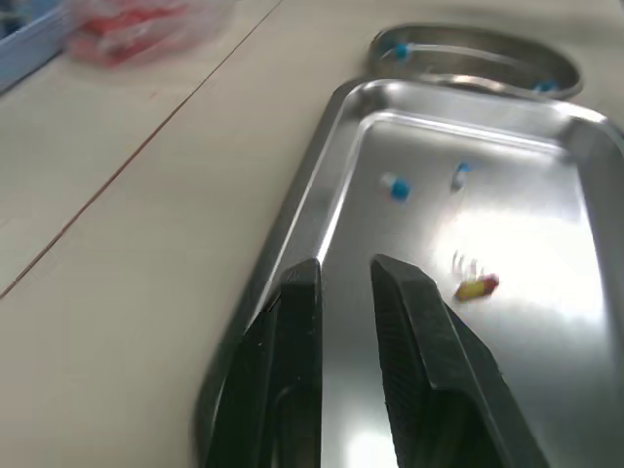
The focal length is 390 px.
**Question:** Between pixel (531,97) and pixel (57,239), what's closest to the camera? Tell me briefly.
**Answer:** Looks like pixel (57,239).

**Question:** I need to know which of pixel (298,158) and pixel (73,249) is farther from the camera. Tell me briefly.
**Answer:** Pixel (298,158), I'd say.

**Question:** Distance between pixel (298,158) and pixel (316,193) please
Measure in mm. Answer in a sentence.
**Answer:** It comes to 49mm.

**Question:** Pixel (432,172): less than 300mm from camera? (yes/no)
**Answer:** Yes.

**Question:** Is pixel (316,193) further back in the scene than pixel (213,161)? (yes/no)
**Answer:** No.

